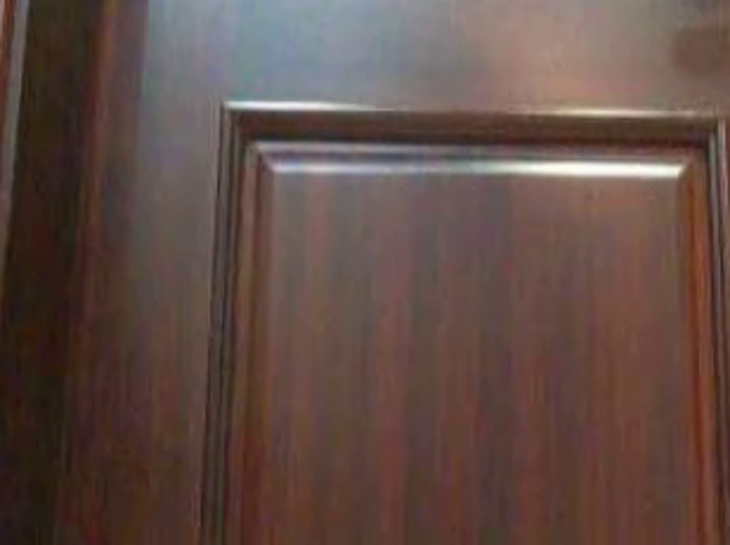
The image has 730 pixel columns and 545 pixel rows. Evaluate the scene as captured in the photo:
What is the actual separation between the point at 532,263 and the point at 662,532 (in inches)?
8.11

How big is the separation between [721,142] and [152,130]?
509mm

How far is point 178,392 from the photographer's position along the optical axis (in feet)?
2.23

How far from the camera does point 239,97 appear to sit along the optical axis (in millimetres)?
726

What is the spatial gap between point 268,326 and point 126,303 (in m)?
0.12

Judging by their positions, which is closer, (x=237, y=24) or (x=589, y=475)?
(x=589, y=475)

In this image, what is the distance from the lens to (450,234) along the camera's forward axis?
0.68m

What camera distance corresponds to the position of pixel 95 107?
0.73 metres

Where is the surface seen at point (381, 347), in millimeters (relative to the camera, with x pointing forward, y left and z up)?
(667, -16, -49)

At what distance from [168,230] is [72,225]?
7.5 cm

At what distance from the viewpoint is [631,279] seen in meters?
0.65

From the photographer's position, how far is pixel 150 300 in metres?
0.70

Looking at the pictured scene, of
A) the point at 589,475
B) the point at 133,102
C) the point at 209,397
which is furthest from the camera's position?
the point at 133,102

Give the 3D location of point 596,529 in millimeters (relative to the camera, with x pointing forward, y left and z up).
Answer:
(613, -193, -161)

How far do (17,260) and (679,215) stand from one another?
0.53 m

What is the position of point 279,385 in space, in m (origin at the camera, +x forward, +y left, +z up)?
(0.671, 0.069, -0.073)

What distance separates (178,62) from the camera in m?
0.74

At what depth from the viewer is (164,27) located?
2.455 feet

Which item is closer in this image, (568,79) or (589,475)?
(589,475)

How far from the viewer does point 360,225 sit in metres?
0.69

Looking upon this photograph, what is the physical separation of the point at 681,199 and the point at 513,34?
190mm

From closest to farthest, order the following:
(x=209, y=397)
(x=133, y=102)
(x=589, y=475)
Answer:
(x=589, y=475), (x=209, y=397), (x=133, y=102)

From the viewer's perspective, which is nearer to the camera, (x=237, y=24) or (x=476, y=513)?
(x=476, y=513)
